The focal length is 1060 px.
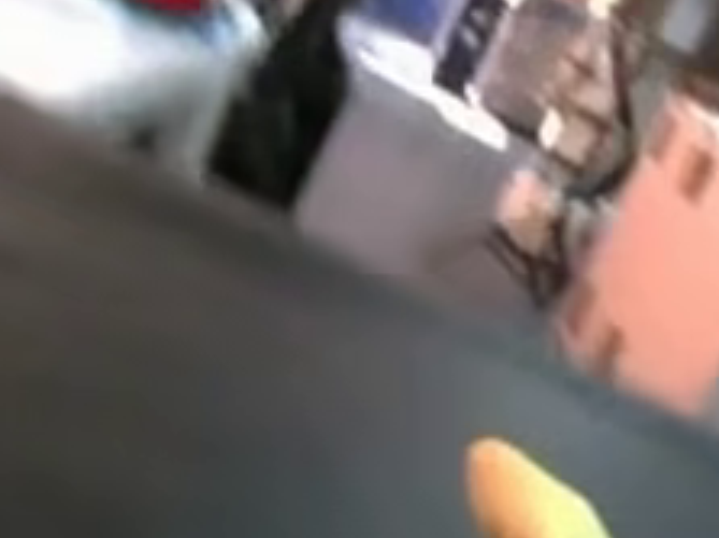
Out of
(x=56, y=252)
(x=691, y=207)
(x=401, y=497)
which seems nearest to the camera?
(x=401, y=497)

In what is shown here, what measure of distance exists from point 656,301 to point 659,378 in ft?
0.525

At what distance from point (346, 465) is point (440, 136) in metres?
4.739

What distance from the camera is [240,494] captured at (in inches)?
14.00

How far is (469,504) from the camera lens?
0.411m

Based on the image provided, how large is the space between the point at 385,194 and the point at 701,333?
8.347 feet

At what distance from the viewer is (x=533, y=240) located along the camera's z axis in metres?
3.822

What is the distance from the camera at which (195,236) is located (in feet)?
1.762

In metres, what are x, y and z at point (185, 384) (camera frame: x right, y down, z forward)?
(-0.064, 0.044, 0.407)

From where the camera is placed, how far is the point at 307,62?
1.901m

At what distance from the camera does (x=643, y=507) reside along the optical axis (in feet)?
1.542

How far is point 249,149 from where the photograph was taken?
1859mm

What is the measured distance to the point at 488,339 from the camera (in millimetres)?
576

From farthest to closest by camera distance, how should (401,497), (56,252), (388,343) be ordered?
(388,343)
(56,252)
(401,497)

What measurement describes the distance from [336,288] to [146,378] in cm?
16.9

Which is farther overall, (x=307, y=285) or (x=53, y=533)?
(x=307, y=285)

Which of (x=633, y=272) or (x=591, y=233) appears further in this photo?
(x=591, y=233)

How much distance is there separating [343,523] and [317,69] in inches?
65.25

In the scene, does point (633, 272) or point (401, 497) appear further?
point (633, 272)

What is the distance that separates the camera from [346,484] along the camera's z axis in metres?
0.387

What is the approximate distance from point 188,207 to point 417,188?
3.542 meters

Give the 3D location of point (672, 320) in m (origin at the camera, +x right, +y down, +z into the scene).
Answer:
(0.433, 0.070, 1.423)

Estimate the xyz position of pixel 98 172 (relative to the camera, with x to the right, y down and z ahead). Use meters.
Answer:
(-0.128, -0.047, 0.561)
